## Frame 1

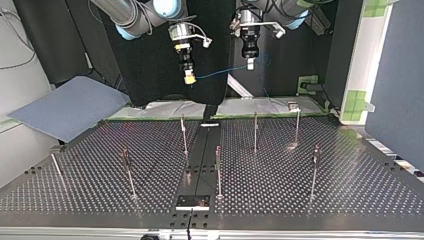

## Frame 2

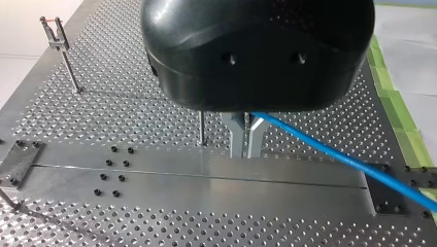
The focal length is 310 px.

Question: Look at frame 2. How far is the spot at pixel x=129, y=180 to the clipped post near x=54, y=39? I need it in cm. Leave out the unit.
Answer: 30.1

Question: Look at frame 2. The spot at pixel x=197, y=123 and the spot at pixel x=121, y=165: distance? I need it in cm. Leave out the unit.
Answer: 16.5

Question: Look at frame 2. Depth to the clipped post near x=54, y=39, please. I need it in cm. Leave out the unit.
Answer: 58.1

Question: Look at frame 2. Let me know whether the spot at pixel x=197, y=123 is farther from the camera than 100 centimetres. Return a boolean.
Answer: false

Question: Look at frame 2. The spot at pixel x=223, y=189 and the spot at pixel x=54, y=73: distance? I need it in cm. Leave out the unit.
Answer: 48.7

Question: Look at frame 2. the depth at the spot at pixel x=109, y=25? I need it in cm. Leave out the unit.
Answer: 85.9

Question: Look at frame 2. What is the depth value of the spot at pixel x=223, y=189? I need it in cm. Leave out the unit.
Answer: 52.7

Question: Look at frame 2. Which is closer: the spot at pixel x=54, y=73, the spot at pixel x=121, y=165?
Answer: spot at pixel x=121, y=165

